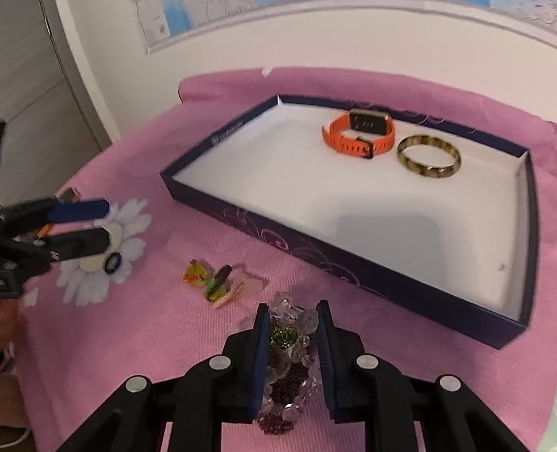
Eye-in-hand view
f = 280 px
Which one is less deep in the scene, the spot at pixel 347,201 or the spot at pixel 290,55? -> the spot at pixel 347,201
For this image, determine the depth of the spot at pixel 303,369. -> 115 mm
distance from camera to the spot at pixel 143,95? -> 794 mm
